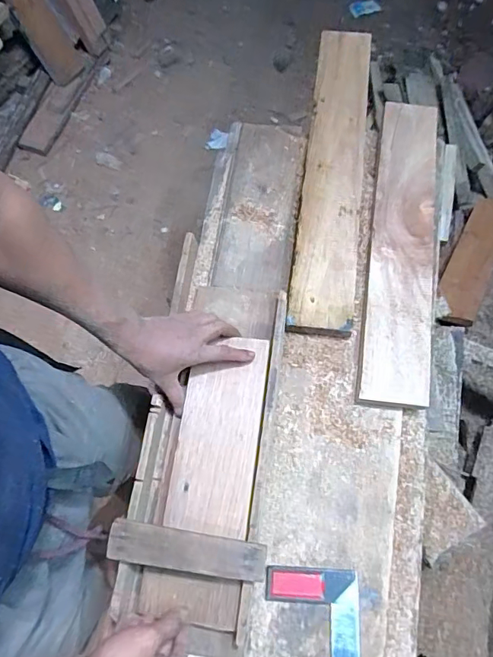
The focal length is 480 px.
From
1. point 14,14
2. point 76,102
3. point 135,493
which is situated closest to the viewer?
point 135,493

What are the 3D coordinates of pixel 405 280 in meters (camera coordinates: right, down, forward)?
(0.265, -0.081, 0.799)

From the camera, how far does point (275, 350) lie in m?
0.669

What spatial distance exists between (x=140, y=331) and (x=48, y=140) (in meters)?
1.392

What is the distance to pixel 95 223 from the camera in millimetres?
1601

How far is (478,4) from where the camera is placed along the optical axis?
2.054 meters

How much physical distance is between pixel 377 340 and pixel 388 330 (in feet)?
0.082

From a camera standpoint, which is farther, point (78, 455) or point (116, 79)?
point (116, 79)

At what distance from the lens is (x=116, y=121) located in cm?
174.5

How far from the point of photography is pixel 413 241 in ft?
2.730

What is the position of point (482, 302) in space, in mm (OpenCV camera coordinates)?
(597, -66, 1209)

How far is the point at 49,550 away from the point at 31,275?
28.6 centimetres

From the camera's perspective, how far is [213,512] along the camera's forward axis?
595 millimetres

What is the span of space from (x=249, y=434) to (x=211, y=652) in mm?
270

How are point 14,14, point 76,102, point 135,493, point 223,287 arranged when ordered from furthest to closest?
1. point 76,102
2. point 14,14
3. point 223,287
4. point 135,493

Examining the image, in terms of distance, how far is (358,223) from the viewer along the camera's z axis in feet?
2.764

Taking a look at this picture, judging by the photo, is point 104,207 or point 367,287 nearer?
point 367,287

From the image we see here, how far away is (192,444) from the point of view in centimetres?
64.2

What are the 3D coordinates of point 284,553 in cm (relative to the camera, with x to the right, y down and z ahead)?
(5.3, 31.8, 67.5)

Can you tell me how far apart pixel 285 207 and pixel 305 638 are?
0.631 m

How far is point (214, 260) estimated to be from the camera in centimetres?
77.6

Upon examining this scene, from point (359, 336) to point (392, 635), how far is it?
1.412 feet

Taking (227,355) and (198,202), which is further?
(198,202)
